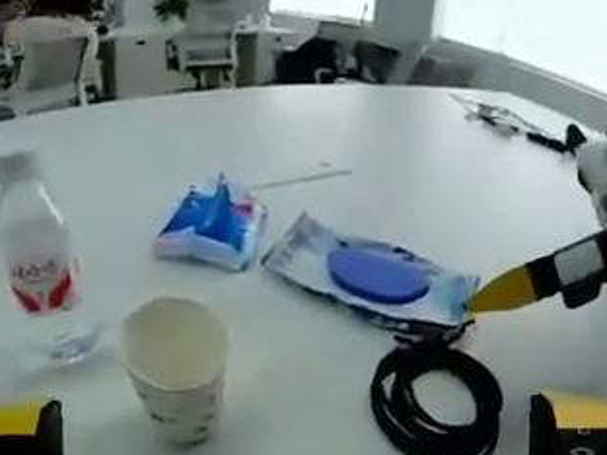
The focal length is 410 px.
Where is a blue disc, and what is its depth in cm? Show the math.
Position in the image: (374, 275)
Opposite edges: (326, 260), (424, 292)
Size in pixels = √((424 - 326)² + (292 - 260)²) = 103 px
Physical size ≈ 10.6 cm
Distance = focal length · physical size / size in pixels = 410 · 10.6 / 103 = 42.2 cm
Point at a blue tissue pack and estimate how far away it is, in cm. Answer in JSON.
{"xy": [214, 226], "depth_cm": 44.0}
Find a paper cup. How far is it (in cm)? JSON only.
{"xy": [176, 343], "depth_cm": 23.9}
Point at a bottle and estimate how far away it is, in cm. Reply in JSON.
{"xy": [34, 236], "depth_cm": 22.8}
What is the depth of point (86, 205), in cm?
50.6
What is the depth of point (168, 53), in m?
2.976
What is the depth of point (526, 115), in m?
1.357
